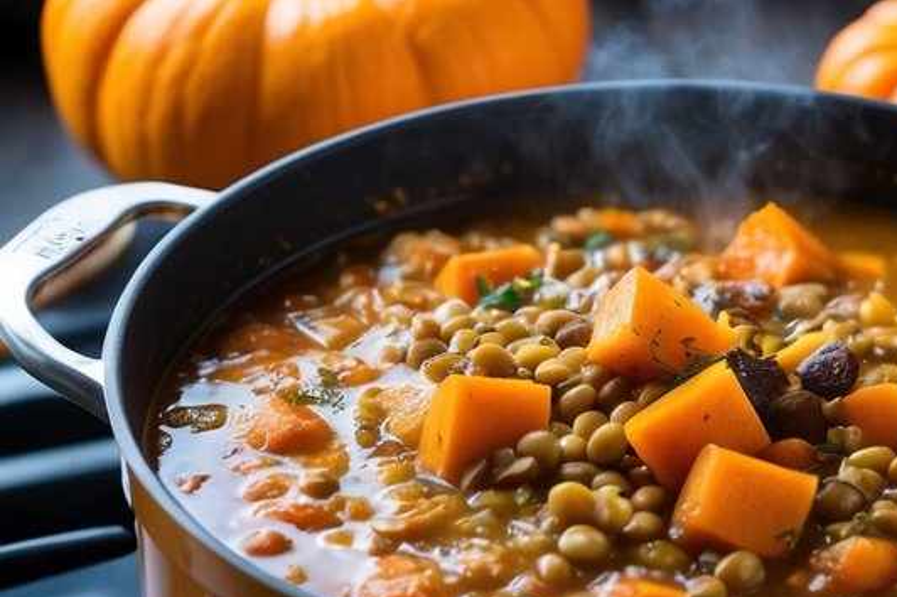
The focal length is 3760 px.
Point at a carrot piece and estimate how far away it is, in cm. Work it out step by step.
Pixel: (653, 328)
Opposite edges: (592, 322), (735, 336)
Size in the image = sqrt((735 - 592)**2 + (336 - 322)**2) = 144 px
Actual size ~ 3.1 cm
Distance from the camera = focal length * actual size / size in the image = 3760 * 3.1 / 144 = 80.9 cm
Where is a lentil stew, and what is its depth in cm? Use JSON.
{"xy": [693, 434], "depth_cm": 77.0}
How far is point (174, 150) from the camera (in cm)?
102.1
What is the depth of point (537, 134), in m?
0.870
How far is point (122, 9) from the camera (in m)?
1.022
